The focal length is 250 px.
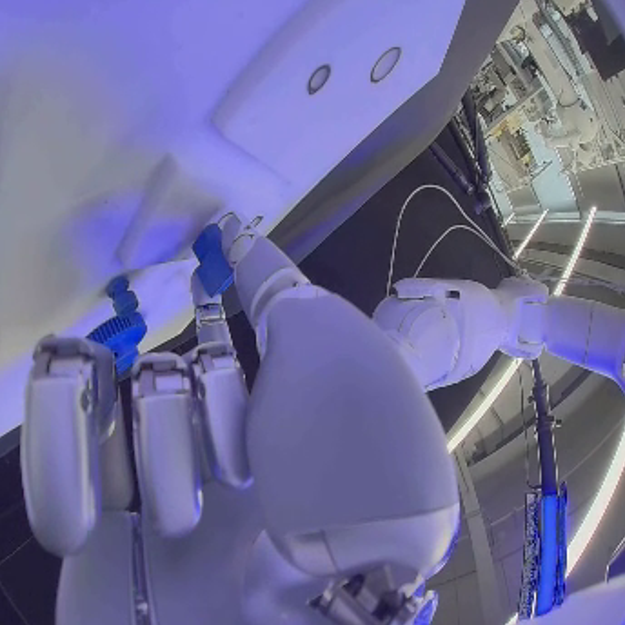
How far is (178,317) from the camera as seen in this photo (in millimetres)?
253

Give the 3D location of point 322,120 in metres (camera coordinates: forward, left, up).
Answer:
(0.124, -0.008, 0.086)

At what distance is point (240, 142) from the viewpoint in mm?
90

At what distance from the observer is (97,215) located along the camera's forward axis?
0.208ft

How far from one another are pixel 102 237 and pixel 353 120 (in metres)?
0.158

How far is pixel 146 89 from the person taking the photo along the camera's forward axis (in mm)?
47

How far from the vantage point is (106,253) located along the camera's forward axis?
81 mm

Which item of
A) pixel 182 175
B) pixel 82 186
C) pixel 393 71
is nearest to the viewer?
pixel 82 186

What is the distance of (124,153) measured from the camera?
0.057m

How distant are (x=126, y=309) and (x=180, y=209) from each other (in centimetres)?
5.3

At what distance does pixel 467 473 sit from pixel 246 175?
10.443ft

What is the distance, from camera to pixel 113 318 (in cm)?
12.5

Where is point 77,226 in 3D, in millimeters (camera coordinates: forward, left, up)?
(58, 81, 26)

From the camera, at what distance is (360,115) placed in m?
0.150

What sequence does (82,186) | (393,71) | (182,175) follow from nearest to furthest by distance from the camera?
(82,186) < (182,175) < (393,71)

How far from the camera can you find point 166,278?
0.151 metres

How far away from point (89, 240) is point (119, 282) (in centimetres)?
3.9

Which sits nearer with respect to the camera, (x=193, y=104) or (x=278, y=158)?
(x=193, y=104)

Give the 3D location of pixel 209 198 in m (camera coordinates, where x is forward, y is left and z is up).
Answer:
(0.110, 0.050, 0.046)

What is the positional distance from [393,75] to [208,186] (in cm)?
12.7

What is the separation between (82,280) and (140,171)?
5.3 cm

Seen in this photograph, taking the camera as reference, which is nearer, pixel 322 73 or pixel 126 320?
pixel 322 73

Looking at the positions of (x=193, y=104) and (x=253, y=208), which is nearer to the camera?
(x=193, y=104)
